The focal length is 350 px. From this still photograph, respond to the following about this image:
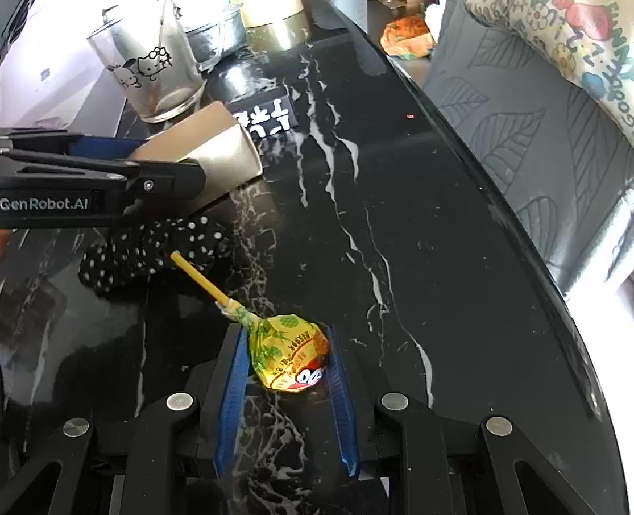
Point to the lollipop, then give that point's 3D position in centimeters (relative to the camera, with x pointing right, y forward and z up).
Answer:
(289, 352), at (-0.8, 10.7, -3.0)

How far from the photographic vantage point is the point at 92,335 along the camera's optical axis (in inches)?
6.29

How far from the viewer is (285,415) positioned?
120 mm

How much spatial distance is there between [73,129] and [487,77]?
0.422 m

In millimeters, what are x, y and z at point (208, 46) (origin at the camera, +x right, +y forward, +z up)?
(-116, 324, 234)

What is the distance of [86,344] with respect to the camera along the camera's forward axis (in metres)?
0.157

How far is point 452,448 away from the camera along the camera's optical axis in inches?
2.68

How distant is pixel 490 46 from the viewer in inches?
12.28

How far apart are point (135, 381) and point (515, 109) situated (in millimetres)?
389

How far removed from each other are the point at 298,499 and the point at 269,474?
1.4cm

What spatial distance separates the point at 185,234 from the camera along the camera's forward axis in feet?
0.519

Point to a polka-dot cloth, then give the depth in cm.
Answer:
(158, 246), 15.8 cm

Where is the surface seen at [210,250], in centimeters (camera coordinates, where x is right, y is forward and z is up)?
(-4.9, 15.5, 0.3)

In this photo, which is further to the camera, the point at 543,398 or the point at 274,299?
the point at 274,299

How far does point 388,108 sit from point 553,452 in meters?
0.214

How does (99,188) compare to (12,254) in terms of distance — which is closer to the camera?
(99,188)

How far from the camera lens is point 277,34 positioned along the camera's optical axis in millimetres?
369

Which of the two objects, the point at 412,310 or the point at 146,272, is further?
the point at 146,272

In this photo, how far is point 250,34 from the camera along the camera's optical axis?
39.8 centimetres
